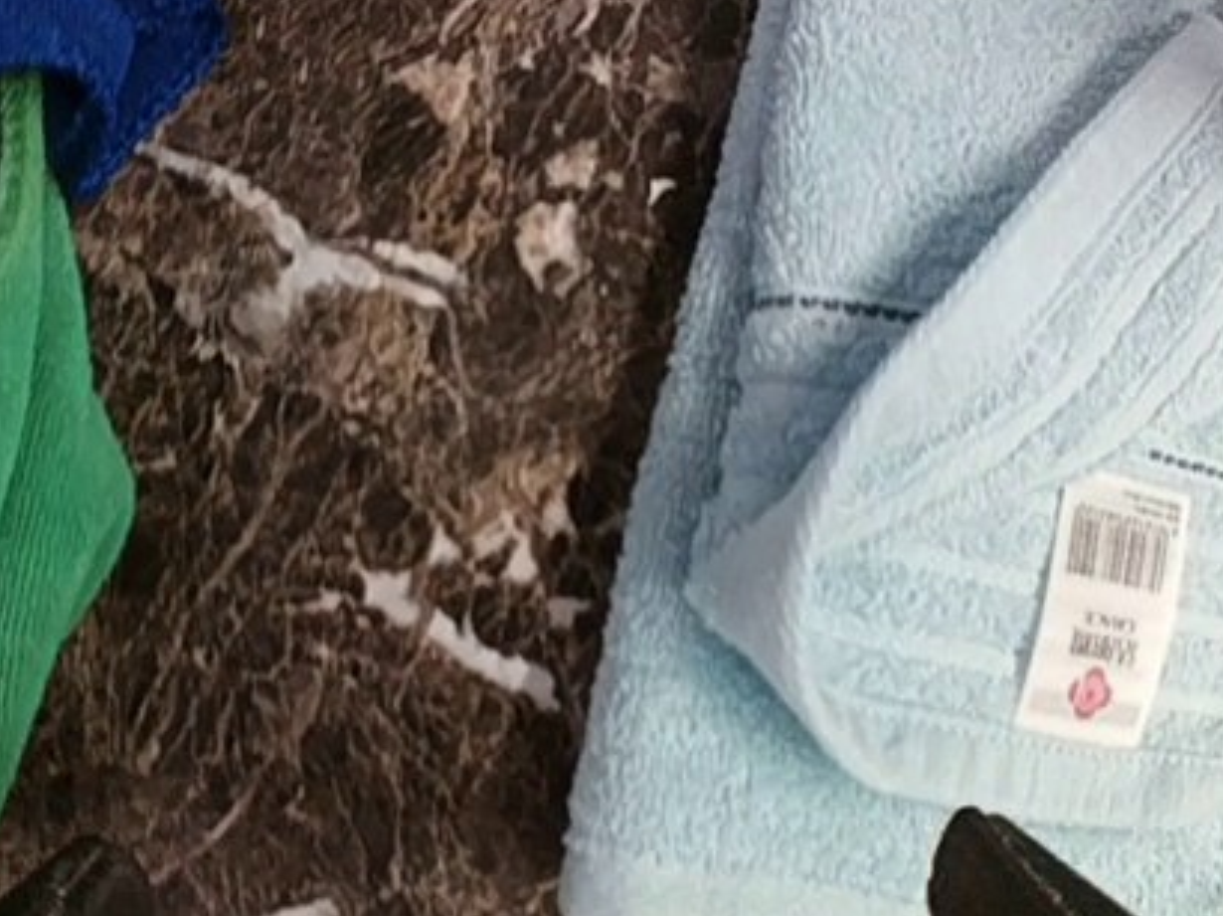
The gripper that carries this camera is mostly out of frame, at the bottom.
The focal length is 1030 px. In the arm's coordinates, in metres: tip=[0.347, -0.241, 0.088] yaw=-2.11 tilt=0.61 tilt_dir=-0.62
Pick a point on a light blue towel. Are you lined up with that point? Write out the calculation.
Light blue towel: at (1054, 228)
Spot straight below the gripper: (519, 753)
Offset right in the image: about 0.086 m
Offset up in the image: about 0.082 m
Image right, in the arm's axes = (cos(yaw), sin(yaw)) = (cos(-2.11), sin(-2.11)) = (-0.513, -0.858)
Image up, in the arm's axes = (-sin(yaw), cos(yaw)) = (0.858, -0.513)
Move = offset right * image right + offset up * image up = 0.086 * (-0.513, -0.858) + 0.082 * (0.858, -0.513) = (0.026, -0.116) m
Goal = tip + move = (0.347, -0.241) + (0.026, -0.116) = (0.373, -0.357) m
Distance to move = sqrt(0.026^2 + (-0.116)^2) = 0.119 m
Lined up (within 0.02 m)? 0.119 >= 0.02, so no
